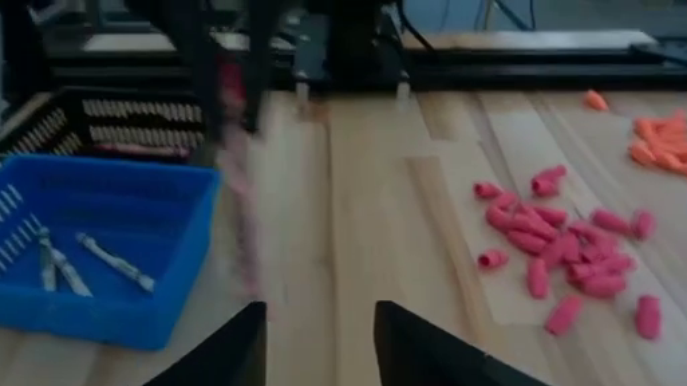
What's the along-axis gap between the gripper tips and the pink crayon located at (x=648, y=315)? ~123 mm.
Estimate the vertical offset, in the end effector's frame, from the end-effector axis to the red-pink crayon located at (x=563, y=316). Down 73 mm.
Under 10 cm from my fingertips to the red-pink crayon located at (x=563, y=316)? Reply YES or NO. NO.
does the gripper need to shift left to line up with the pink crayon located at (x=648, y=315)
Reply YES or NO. NO.
